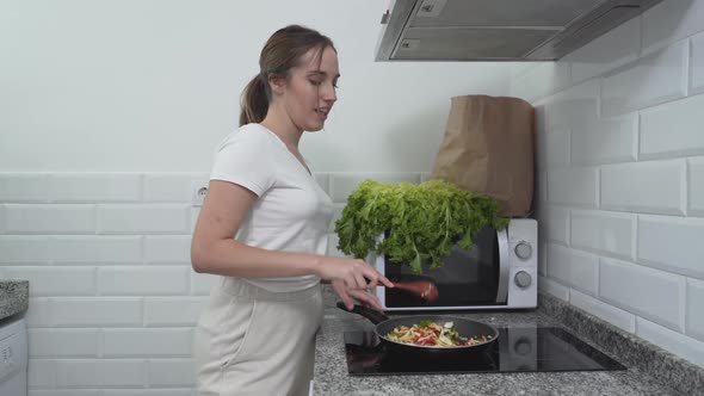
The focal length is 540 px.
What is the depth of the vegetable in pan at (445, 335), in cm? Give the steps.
Edge pixels: (388, 332), (492, 338)
True size ≈ 22.5 cm
Size in pixels = √((492 - 388)² + (338 - 332)²) = 104 px
Distance = focal length · true size / size in pixels = 540 · 22.5 / 104 = 116.8 cm
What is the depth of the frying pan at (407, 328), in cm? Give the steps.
Edge pixels: (339, 308), (497, 330)
True size ≈ 35.9 cm
Size in pixels = √((497 - 339)² + (330 - 308)²) = 160 px
Distance = focal length · true size / size in pixels = 540 · 35.9 / 160 = 121.2 cm
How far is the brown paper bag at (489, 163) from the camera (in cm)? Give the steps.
Edge pixels: (507, 96), (507, 216)
True size ≈ 32.7 cm
Size in pixels = 216 - 96 = 120 px
Distance = focal length · true size / size in pixels = 540 · 32.7 / 120 = 147.2 cm
